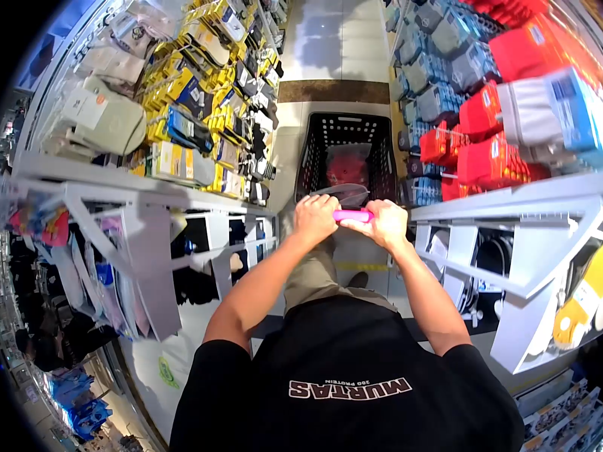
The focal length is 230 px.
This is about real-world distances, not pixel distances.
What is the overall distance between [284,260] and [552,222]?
0.490m

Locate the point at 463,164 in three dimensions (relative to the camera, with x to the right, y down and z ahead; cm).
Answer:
(43.1, -17.8, 49.8)

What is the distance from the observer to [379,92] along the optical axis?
1.506 metres

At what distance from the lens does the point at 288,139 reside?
157.6cm

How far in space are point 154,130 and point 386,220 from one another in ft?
2.045

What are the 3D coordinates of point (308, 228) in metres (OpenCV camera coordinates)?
(0.015, 0.005, 0.469)

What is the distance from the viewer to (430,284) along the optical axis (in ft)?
1.282

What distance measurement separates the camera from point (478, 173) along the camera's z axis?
0.459m

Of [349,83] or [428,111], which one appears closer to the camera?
[428,111]

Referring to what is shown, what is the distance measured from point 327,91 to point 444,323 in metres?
1.661

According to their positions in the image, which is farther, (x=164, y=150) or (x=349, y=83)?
(x=349, y=83)

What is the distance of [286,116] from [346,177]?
73.4 centimetres

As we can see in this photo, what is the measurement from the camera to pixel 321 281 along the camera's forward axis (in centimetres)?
68.6

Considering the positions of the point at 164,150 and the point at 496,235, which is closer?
the point at 164,150

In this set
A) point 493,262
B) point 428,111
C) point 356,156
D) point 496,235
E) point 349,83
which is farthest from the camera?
point 349,83

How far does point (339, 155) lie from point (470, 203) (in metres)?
0.927

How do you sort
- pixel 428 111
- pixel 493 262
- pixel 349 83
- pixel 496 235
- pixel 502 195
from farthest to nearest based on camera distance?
pixel 349 83, pixel 428 111, pixel 496 235, pixel 493 262, pixel 502 195

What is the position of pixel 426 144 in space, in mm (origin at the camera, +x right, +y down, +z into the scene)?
(475, -329, 766)

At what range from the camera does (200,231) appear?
673 millimetres

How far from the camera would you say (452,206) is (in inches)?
22.79

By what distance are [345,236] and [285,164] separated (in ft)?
2.115

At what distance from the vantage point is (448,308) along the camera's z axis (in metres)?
0.355

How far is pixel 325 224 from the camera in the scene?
472 mm
